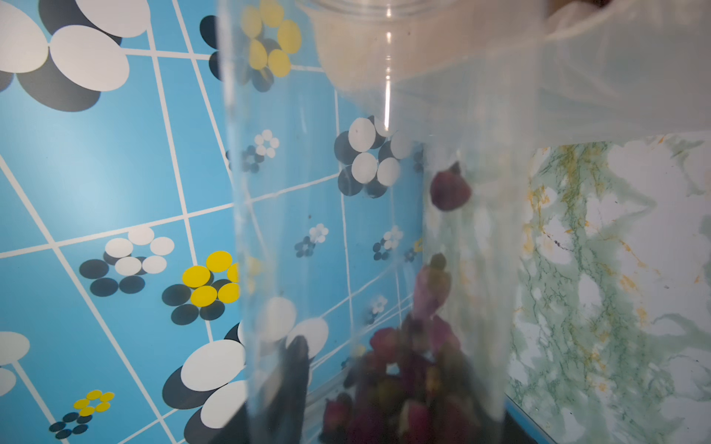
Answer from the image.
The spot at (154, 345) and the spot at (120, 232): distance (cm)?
Around 16.4 centimetres.
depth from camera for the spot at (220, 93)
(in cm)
I'd say 31.4 centimetres.
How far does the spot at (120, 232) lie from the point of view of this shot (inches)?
I'd say 11.8 inches.
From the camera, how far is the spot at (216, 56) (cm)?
I'd estimate 30.2 centimetres.
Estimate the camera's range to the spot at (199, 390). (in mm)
410 millimetres, roughly.
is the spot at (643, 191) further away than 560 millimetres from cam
No
